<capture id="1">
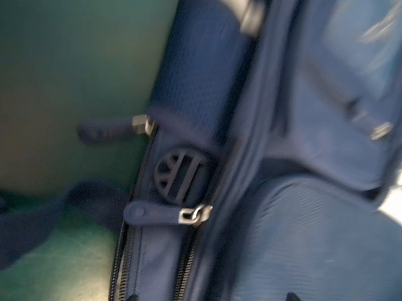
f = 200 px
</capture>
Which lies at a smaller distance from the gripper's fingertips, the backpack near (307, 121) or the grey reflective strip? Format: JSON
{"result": "backpack"}

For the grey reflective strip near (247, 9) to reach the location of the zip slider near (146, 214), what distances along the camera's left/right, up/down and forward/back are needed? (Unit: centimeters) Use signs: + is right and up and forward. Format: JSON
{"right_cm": -5, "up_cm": -11, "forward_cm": -1}

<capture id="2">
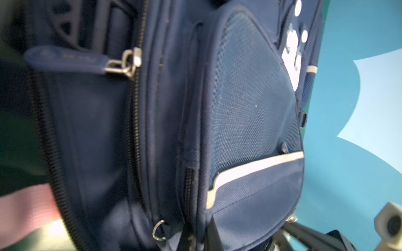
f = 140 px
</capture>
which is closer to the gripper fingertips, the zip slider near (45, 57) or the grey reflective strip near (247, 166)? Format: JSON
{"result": "grey reflective strip"}

